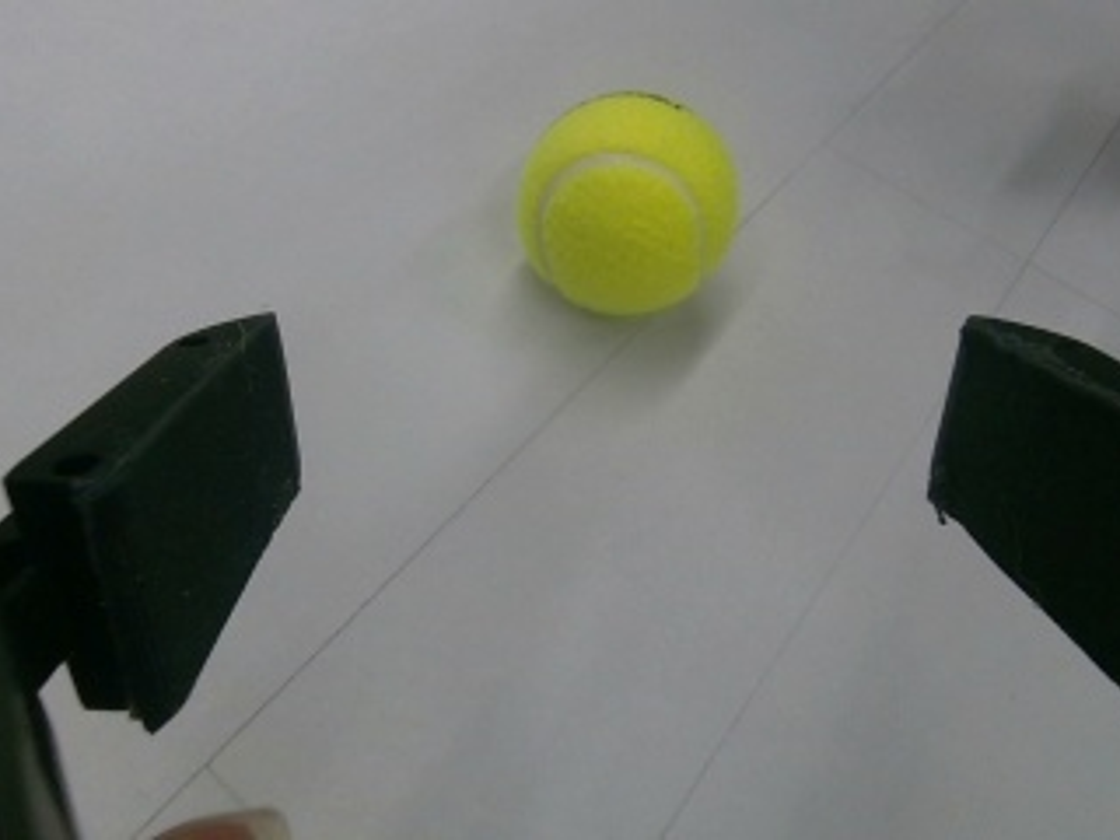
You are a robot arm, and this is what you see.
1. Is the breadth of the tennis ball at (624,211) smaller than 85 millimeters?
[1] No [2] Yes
2
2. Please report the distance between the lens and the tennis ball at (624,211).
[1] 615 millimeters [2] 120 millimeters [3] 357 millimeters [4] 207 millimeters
4
